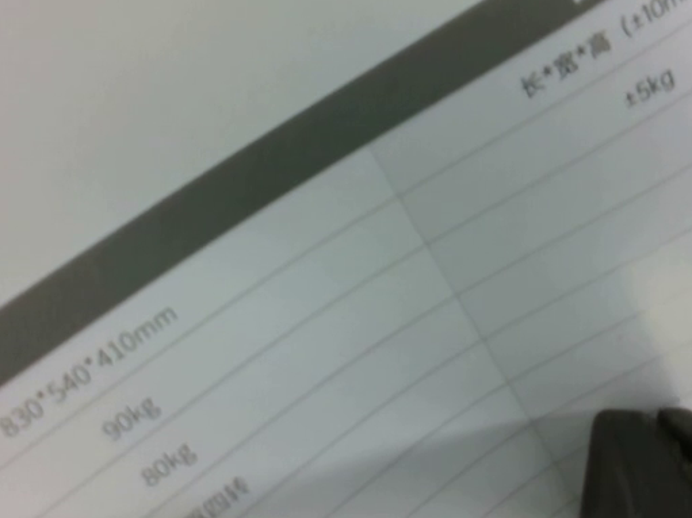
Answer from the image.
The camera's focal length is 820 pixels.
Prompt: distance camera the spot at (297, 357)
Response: Approx. 112 millimeters

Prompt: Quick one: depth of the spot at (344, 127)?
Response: Approx. 109 millimeters

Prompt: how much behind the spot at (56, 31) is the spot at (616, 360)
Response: Approx. 20 millimeters

